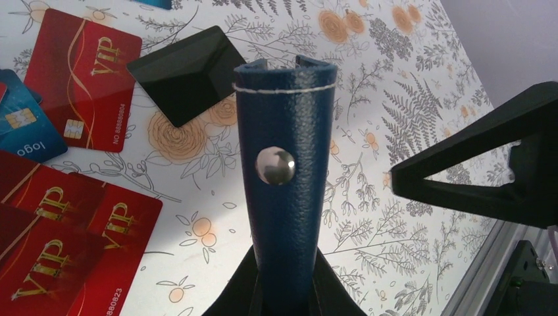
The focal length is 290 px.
Query: how wide the black card at column 185, row 76 is?
Result: 5.3 cm.
Query: Depth-wise, which is further back, the black card at column 185, row 76 or the red VIP card at column 80, row 78?
Result: The black card.
Query: What distance separates the blue VIP card at column 31, row 139 from the camera?
Result: 15.2 cm.
